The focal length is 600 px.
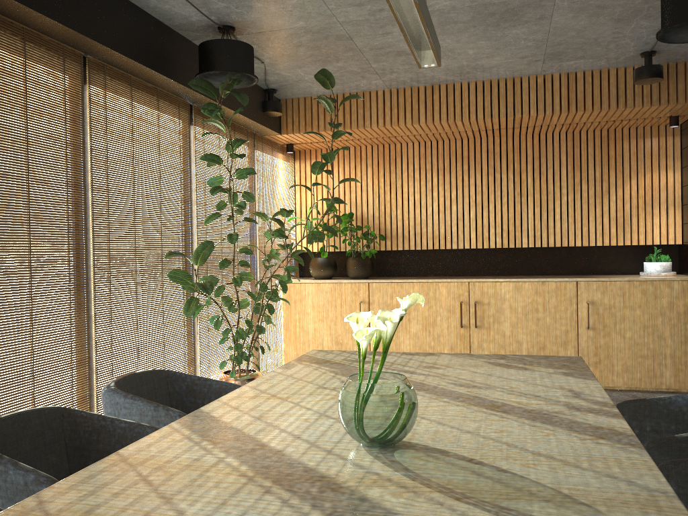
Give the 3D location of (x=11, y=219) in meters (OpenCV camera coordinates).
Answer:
(-1.99, -0.23, 3.58)

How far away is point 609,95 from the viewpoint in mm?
6277

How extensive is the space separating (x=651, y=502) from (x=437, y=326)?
5.66 metres

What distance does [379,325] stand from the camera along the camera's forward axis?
2197mm

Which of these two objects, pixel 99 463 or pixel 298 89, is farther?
pixel 298 89

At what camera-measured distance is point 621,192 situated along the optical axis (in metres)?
7.26

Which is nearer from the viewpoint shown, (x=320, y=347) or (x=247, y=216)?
(x=247, y=216)

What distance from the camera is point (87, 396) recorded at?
419 centimetres

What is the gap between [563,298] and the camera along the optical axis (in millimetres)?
6892

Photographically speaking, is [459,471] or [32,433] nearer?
[459,471]

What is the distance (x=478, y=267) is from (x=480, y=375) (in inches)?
188

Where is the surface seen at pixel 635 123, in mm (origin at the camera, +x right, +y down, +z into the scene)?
(3420, -1574, 6996)

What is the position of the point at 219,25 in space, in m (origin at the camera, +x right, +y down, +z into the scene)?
(-1.00, -1.86, 4.78)

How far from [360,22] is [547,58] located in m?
2.14

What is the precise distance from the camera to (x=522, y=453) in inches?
80.2

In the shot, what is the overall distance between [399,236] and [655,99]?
133 inches

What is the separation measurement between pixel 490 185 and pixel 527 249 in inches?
37.9

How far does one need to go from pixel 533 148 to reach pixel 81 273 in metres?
5.64

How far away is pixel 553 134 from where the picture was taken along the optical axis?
25.1 feet

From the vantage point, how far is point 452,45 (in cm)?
544

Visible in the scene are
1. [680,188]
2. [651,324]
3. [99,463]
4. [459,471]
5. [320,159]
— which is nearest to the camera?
[459,471]

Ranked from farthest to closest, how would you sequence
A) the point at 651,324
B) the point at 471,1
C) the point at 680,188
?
the point at 680,188, the point at 651,324, the point at 471,1

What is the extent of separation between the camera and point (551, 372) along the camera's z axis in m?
3.34
